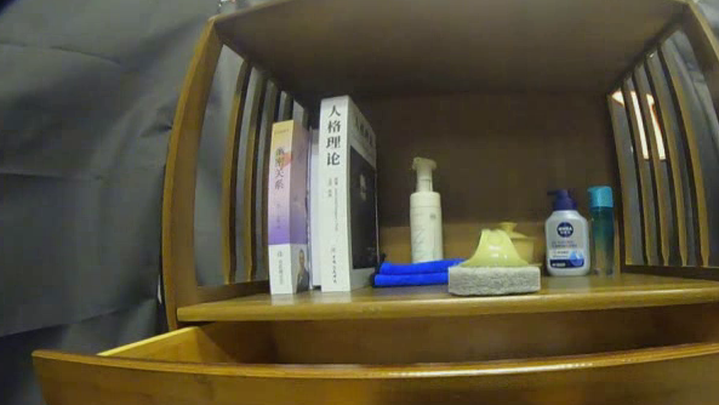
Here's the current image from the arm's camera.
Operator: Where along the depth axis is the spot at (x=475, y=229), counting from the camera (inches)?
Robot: 24 in.
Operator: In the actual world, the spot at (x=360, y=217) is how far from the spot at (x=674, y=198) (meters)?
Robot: 0.39 m.
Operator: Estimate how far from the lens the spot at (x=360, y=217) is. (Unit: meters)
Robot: 0.51 m.
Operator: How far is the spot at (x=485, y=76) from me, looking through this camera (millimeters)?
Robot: 591 mm.
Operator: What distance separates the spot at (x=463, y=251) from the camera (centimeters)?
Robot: 61 cm.
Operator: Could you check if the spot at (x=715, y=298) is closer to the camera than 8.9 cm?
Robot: No.
